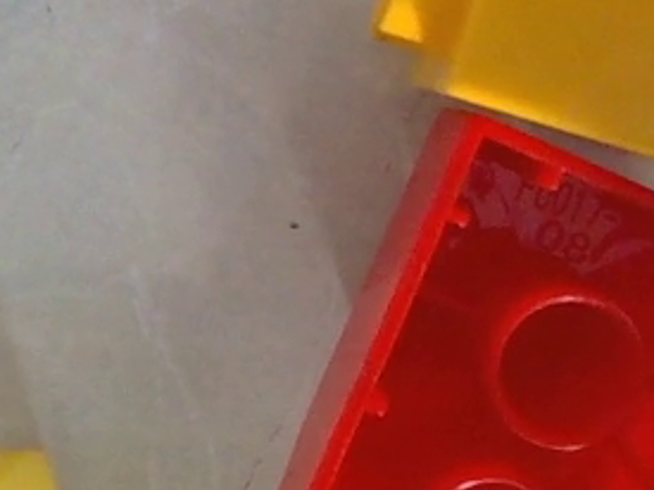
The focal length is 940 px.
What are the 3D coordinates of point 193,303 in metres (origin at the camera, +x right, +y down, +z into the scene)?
(-0.013, 0.006, 0.096)

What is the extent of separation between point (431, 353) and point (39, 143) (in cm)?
4.5

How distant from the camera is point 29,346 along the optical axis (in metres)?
0.097

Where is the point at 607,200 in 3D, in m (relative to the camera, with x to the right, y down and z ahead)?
(0.022, -0.003, 0.072)

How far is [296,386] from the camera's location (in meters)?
0.098

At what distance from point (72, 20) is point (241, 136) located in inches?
0.78

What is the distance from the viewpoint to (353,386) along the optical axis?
0.075m

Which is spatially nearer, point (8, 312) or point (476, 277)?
point (476, 277)

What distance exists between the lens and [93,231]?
0.095 m

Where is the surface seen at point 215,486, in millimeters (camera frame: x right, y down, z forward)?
(-11, 24, 100)

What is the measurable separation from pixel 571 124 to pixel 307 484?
0.036 m

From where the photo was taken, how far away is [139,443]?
3.89 inches

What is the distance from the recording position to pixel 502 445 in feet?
0.251

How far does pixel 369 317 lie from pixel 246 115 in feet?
0.082

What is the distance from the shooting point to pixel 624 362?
2.93 inches

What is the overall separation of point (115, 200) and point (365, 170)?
0.082 ft

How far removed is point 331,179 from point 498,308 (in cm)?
2.6

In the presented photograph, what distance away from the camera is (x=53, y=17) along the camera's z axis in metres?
0.091

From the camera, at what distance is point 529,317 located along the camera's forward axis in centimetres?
7.4

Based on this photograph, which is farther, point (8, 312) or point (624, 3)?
point (8, 312)
